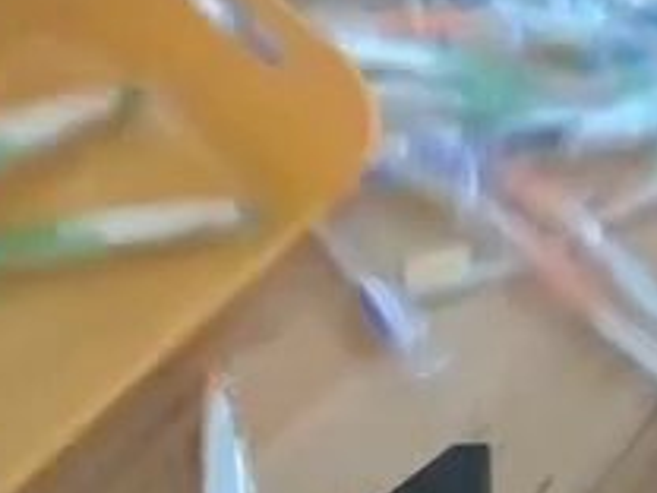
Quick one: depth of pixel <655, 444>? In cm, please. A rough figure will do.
39 cm
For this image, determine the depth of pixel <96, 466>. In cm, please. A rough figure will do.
34 cm
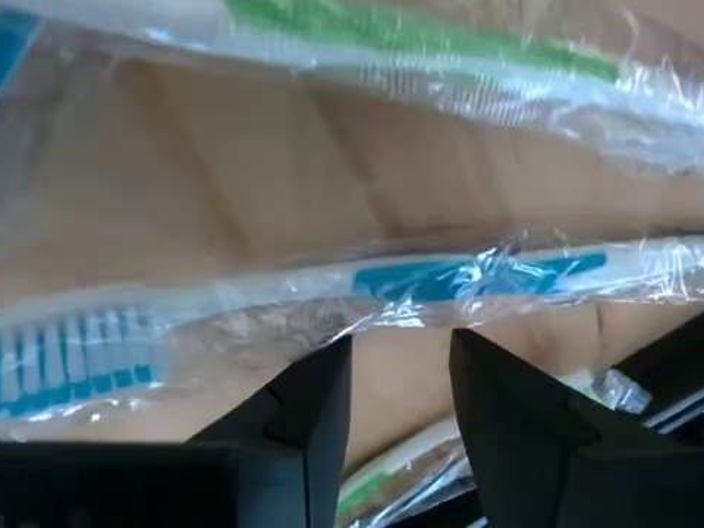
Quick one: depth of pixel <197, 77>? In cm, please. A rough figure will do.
7 cm
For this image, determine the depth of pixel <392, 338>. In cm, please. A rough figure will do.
11 cm
